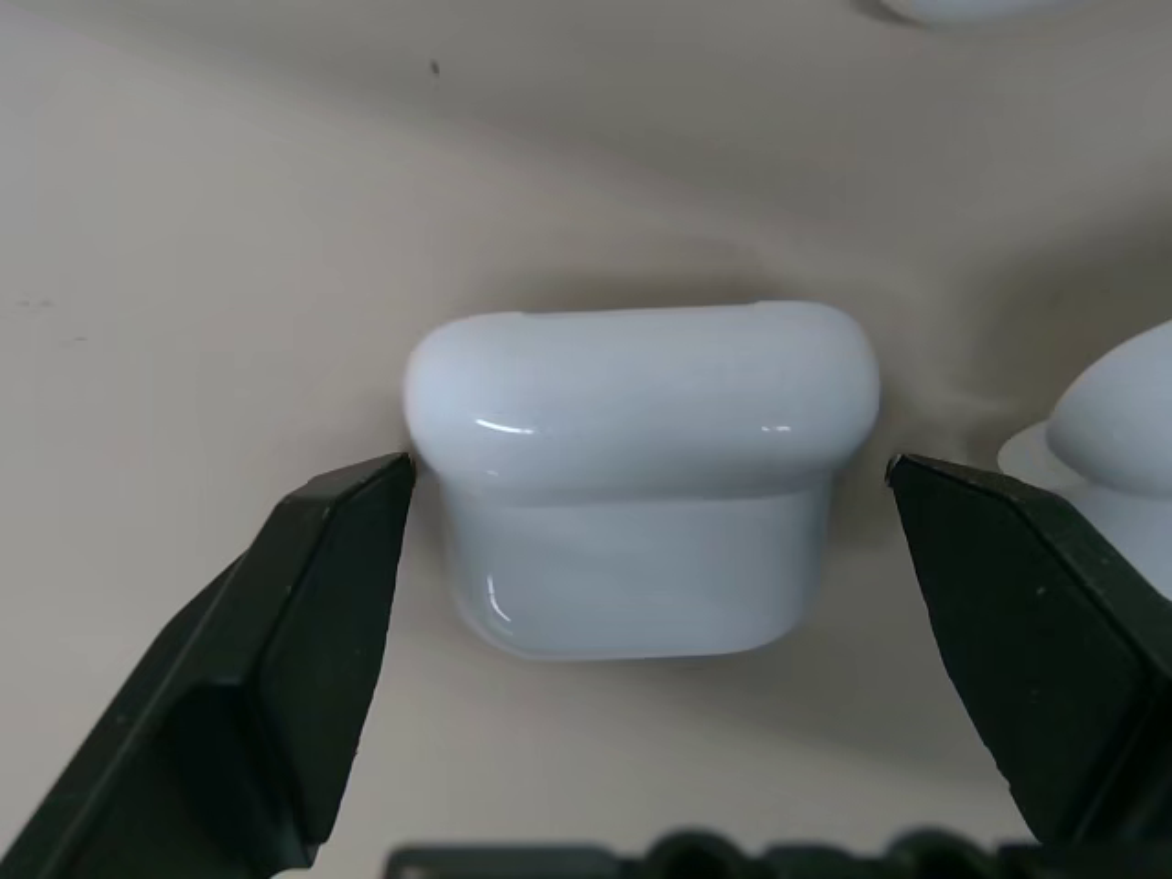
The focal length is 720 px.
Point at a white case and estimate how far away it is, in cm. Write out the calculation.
Pixel: (641, 480)
Endpoints: (442, 492), (835, 474)
Size in the image = sqrt((835 - 442)^2 + (492 - 474)^2) = 393 px
Physical size ≈ 4.7 cm
Depth = focal length * physical size / size in the image = 720 * 4.7 / 393 = 8.6 cm
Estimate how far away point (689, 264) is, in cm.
9.1
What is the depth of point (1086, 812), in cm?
6.5
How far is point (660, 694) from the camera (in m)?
0.101
